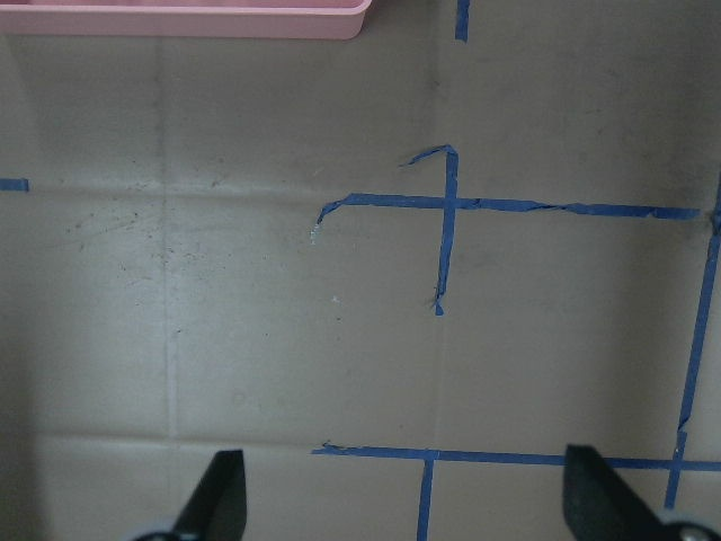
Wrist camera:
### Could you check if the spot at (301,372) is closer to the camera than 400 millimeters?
No

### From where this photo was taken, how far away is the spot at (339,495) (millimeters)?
Roughly 515 millimeters

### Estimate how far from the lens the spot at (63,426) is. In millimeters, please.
Roughly 505 millimeters

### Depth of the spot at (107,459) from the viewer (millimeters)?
Roughly 511 millimeters

